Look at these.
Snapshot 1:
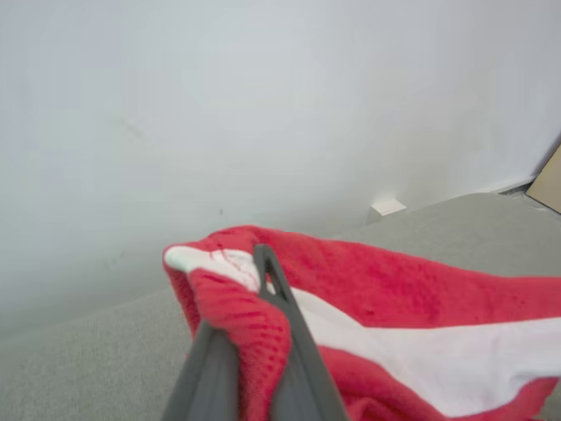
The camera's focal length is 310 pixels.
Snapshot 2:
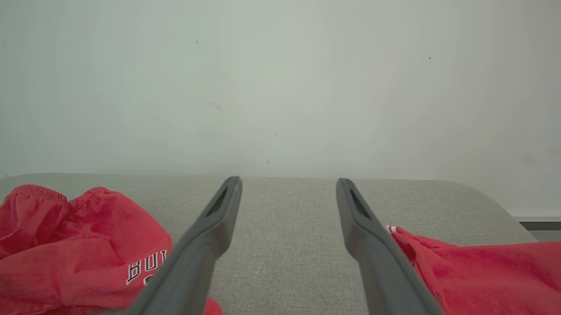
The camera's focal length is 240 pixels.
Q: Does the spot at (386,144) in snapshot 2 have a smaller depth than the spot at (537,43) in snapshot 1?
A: yep
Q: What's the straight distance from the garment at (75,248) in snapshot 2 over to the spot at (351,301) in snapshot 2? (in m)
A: approx. 0.280 meters
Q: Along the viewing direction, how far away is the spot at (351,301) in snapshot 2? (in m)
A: approx. 0.229 meters
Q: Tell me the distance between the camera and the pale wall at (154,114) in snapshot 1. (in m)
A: approx. 0.417 meters
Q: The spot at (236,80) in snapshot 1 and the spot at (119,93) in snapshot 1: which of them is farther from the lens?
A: the spot at (236,80) in snapshot 1
